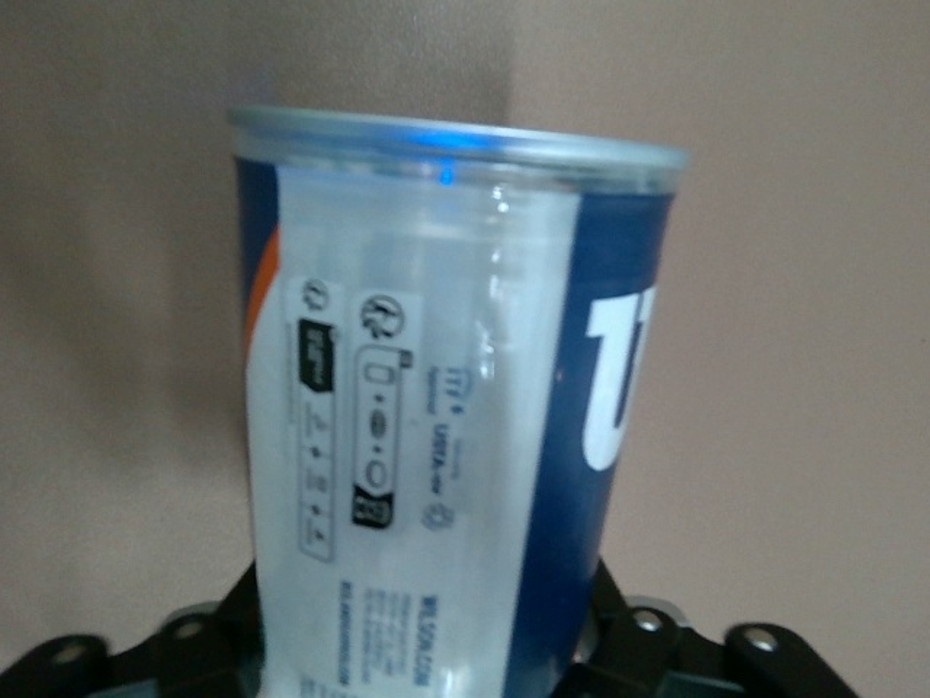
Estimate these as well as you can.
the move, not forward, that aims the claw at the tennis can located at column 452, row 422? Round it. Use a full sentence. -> To aim the arm at the tennis can located at column 452, row 422, jog it 1cm to the right and 6cm up.
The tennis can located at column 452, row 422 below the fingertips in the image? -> No.
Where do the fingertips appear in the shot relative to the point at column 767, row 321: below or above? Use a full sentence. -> In the shot, the fingertips are below the point at column 767, row 321.
